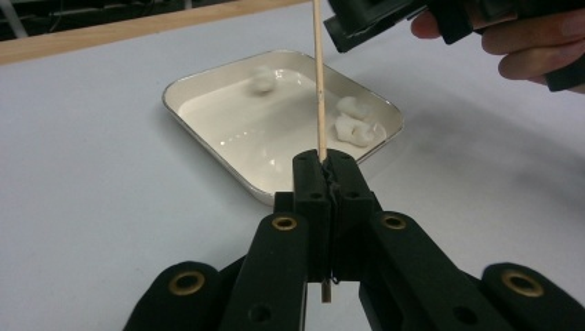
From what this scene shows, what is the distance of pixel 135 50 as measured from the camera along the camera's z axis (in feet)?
0.995

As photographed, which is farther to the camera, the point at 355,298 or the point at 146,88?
the point at 146,88

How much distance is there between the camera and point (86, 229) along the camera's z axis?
16.4 cm

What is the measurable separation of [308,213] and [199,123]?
0.180m

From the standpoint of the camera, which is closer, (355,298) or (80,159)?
(355,298)

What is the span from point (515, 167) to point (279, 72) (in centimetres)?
22.6

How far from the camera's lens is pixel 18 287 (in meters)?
0.140

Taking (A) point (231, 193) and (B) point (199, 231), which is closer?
(B) point (199, 231)

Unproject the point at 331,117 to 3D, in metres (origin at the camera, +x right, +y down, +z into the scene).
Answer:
(0.034, -0.041, 0.258)

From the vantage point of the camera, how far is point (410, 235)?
68 millimetres

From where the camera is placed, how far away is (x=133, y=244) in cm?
16.1

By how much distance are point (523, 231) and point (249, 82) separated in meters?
0.246

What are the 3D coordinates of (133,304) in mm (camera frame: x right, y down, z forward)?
(-75, 65, 141)

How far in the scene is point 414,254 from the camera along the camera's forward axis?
2.41 inches

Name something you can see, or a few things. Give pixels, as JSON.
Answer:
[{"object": "thin wooden skewer", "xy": [318, 76]}]

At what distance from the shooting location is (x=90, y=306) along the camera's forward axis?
13.8 centimetres

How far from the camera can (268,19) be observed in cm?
39.8

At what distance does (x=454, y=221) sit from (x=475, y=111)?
15.6cm
